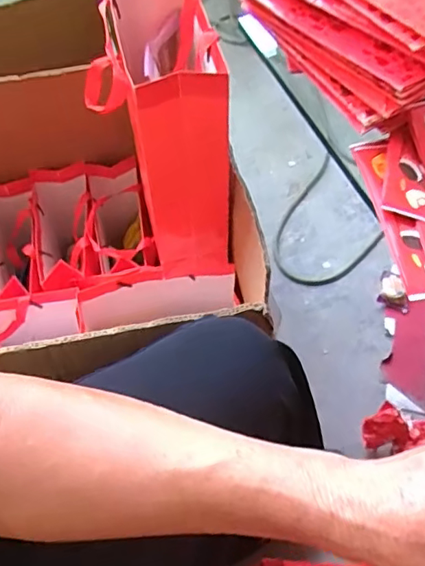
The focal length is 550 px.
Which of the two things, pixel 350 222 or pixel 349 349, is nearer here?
pixel 349 349

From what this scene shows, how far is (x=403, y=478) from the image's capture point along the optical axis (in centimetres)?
25.8

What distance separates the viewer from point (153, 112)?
434 mm

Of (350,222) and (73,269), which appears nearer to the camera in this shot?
(73,269)

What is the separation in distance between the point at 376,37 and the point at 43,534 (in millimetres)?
408

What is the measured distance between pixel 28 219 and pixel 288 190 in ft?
1.77

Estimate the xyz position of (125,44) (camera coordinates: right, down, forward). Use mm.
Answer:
(-100, -277, 633)

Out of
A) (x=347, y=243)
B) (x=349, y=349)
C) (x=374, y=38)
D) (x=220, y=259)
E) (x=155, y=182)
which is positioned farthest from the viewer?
(x=347, y=243)

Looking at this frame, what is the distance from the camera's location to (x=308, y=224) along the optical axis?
3.324ft

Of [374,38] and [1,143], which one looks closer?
[374,38]

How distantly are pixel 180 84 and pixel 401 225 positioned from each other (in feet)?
0.63

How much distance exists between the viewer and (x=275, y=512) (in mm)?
256

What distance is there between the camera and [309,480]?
0.26 meters

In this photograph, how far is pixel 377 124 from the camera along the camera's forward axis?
1.421 ft

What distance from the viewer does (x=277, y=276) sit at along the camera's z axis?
948 mm

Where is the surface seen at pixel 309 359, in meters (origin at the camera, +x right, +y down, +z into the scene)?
(0.151, 0.119, 0.849)

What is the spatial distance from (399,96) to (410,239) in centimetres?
11.0

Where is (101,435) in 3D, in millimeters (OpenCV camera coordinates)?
(-56, 77, 275)

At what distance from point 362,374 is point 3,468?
663mm

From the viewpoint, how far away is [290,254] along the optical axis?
0.98m

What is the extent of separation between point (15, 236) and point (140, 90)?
15.10 inches

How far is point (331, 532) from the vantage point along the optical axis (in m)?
0.25

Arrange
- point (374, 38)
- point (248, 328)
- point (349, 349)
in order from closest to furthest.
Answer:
point (248, 328), point (374, 38), point (349, 349)
